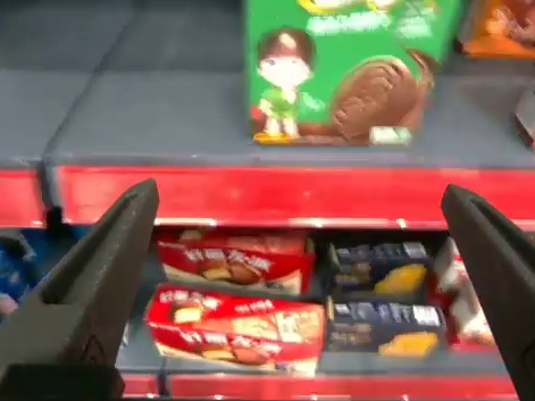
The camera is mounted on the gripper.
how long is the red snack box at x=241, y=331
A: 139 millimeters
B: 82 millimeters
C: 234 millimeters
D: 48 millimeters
C
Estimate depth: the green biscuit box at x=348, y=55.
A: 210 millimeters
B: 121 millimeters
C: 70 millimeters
A
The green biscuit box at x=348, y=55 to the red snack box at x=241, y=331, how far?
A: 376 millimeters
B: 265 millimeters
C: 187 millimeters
A
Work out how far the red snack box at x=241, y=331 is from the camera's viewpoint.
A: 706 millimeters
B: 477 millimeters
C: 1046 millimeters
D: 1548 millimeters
B
